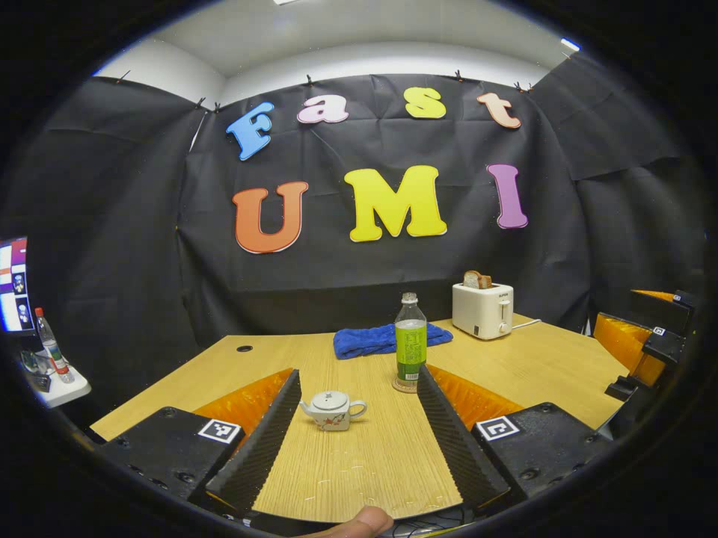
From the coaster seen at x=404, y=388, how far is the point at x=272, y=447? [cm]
38.5
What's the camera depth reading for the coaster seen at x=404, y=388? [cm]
39.6
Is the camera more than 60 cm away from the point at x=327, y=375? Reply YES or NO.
NO
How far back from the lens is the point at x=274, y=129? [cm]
84.3
